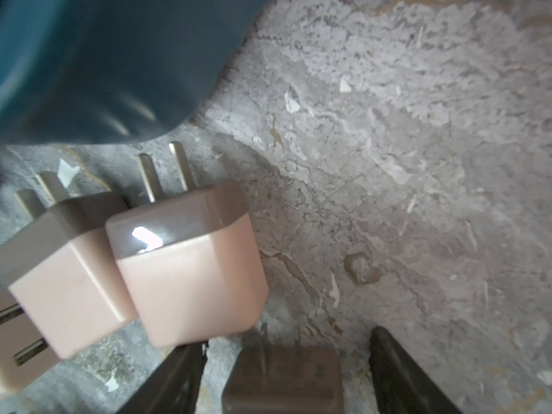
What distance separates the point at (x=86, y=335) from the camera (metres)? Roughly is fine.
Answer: I'd estimate 0.09 metres.
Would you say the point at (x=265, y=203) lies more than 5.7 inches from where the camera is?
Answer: no
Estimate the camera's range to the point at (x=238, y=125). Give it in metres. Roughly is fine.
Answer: Depth: 0.09 metres.
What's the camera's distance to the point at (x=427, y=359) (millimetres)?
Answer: 90 millimetres.
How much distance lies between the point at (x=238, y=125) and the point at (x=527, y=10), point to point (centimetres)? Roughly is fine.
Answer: approx 10 centimetres
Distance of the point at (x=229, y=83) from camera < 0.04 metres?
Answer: no
